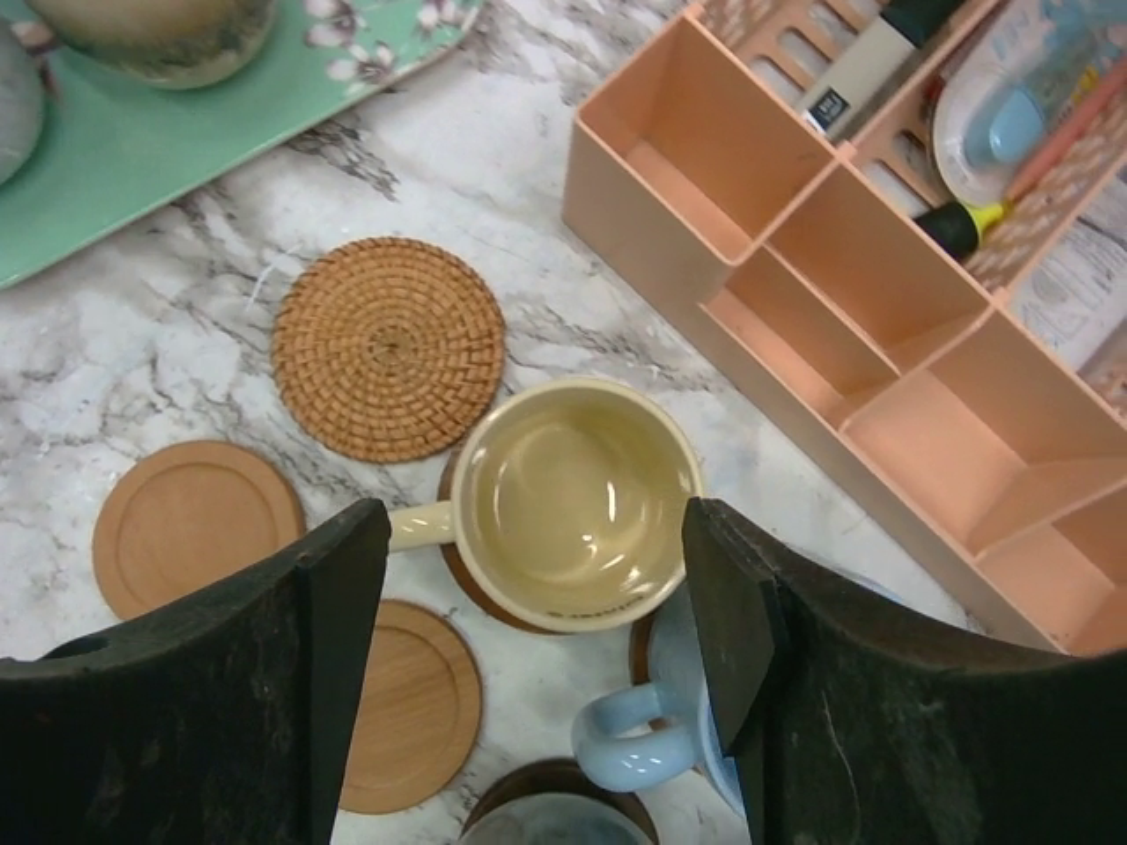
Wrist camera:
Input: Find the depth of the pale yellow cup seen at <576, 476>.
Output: 31.1 centimetres
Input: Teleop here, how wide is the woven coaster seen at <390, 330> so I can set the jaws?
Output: 10.6 centimetres
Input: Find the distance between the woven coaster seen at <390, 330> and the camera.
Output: 32.3 centimetres
